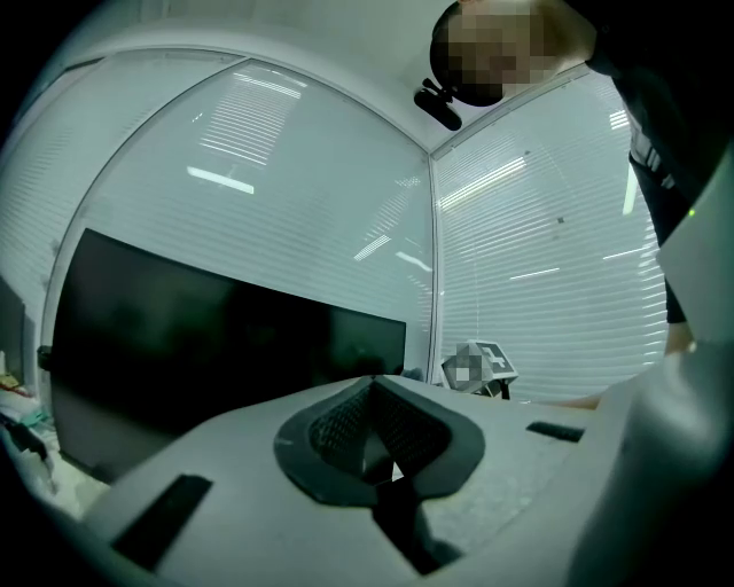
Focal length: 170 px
distance from camera to pixel (365,217): 59.1 cm
pixel (249,239) depth from viewpoint: 38.0 cm
which nearer pixel (399,195) or pixel (242,266): Pixel (242,266)
